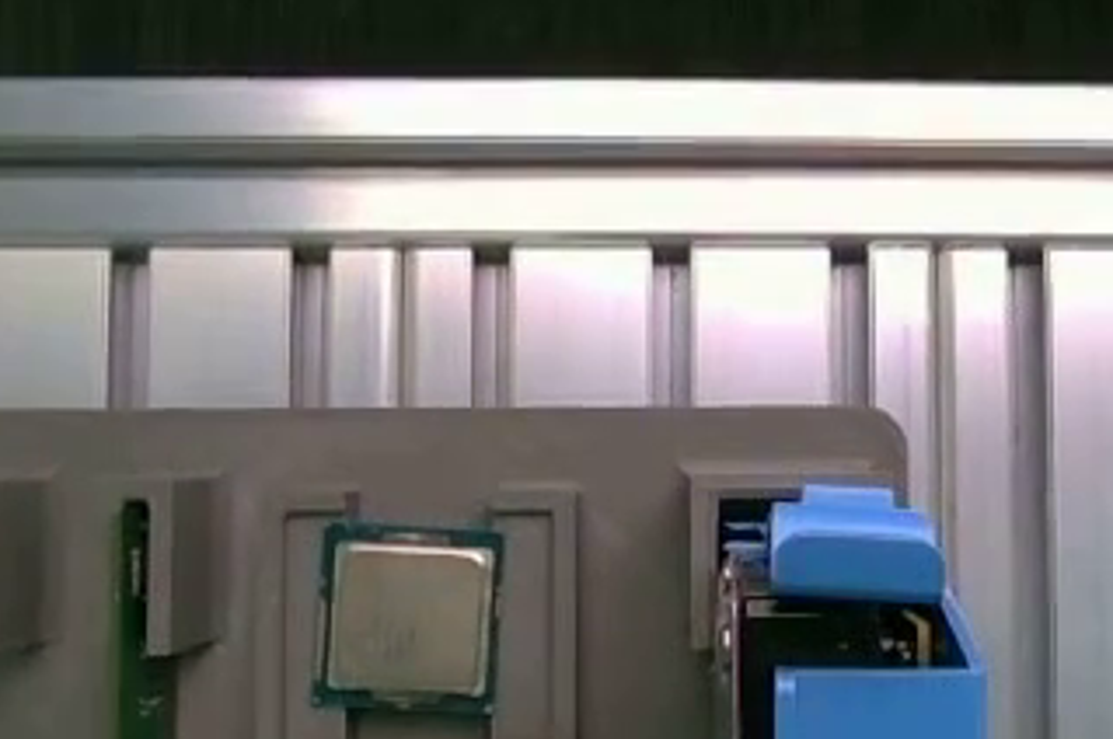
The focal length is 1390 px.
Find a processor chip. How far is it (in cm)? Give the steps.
Location: (413, 597)
Edge pixels: (403, 710), (413, 533)
Apparent size = sqrt((413 - 403)**2 + (710 - 533)**2) = 177 px
Physical size ~ 3.6 cm
Depth = focal length * physical size / apparent size = 1390 * 3.6 / 177 = 28.3 cm
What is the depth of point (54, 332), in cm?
29.6
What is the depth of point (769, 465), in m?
0.293
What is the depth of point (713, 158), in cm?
30.6
